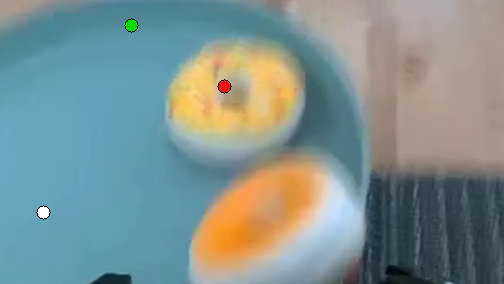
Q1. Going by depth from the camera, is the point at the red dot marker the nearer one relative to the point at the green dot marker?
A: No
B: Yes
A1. B

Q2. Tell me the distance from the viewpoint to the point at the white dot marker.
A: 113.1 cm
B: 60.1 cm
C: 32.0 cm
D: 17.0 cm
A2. D

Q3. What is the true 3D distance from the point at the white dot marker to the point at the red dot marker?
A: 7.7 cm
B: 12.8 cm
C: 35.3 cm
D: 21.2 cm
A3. A

